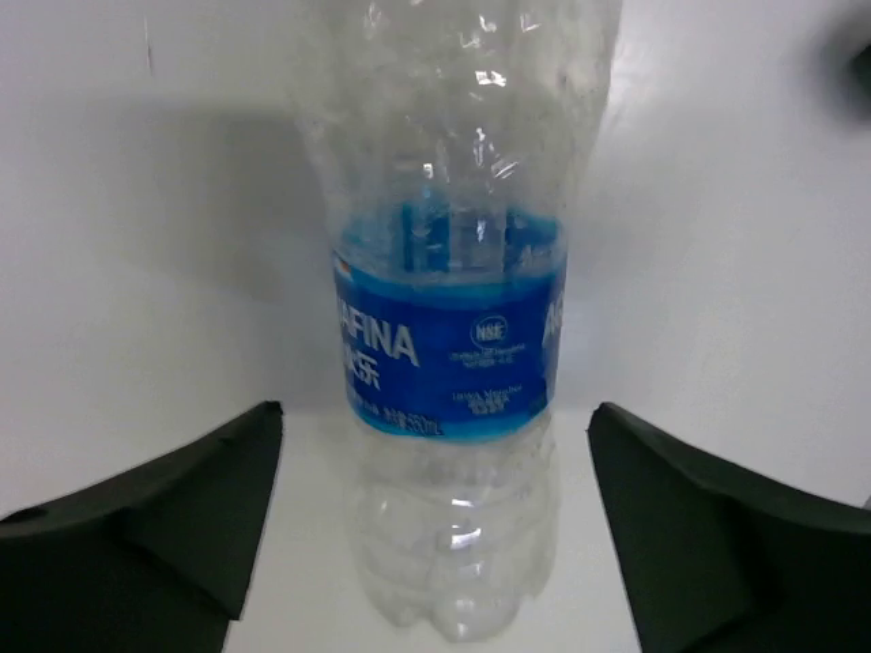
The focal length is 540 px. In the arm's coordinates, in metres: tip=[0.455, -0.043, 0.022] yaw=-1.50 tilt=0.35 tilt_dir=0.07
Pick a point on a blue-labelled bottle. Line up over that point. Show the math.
Blue-labelled bottle: at (449, 114)
Going straight down, the gripper lands at: (435, 344)
Error right in the picture ~ 0.004 m
Error up in the picture ~ 0.073 m
Picture right, in the arm's axes = (cos(yaw), sin(yaw)) = (cos(-1.50), sin(-1.50)) = (0.071, -0.997)
Picture up, in the arm's axes = (-sin(yaw), cos(yaw)) = (0.997, 0.071)
Move = error right * picture right + error up * picture up = 0.004 * (0.071, -0.997) + 0.073 * (0.997, 0.071) = (0.073, 0.001) m
Goal = tip + move = (0.455, -0.043) + (0.073, 0.001) = (0.528, -0.042) m
Distance to move = sqrt(0.073**2 + 0.001**2) = 0.073 m
Lined up to begin with (within 0.02 m)? 0.073 >= 0.02, so no
